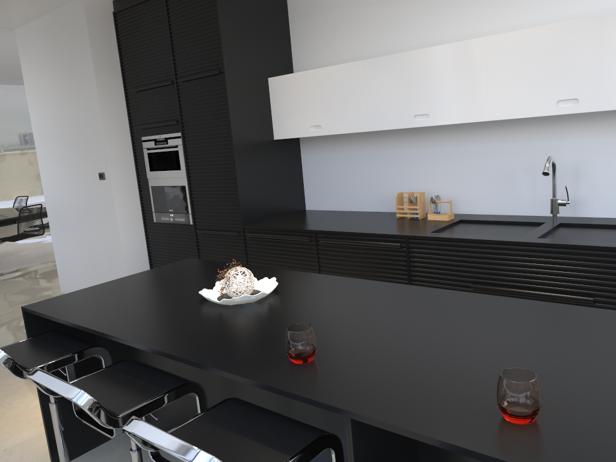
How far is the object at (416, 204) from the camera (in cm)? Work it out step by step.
Edge pixels: (416, 194), (417, 219)
Actual size ≈ 18.1 cm
Size in pixels = √((417 − 416)² + (219 − 194)²) = 25 px
Focal length ≈ 530 px
Distance = focal length × actual size ÷ size in pixels = 530 × 18.1 ÷ 25 = 383.7 cm
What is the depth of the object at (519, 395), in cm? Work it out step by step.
Edge pixels: (519, 367), (519, 424)
Actual size ≈ 12.9 cm
Size in pixels = 424 − 367 = 57 px
Distance = focal length × actual size ÷ size in pixels = 530 × 12.9 ÷ 57 = 119.9 cm
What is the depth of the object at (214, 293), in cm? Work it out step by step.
Edge pixels: (198, 293), (278, 284)
Actual size ≈ 35.7 cm
Size in pixels = √((278 − 198)² + (293 − 284)²) = 81 px
Distance = focal length × actual size ÷ size in pixels = 530 × 35.7 ÷ 81 = 233.6 cm
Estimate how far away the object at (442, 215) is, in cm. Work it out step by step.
Edge pixels: (427, 213), (453, 213)
Actual size ≈ 19.0 cm
Size in pixels = 453 − 427 = 26 px
Distance = focal length × actual size ÷ size in pixels = 530 × 19.0 ÷ 26 = 387.3 cm
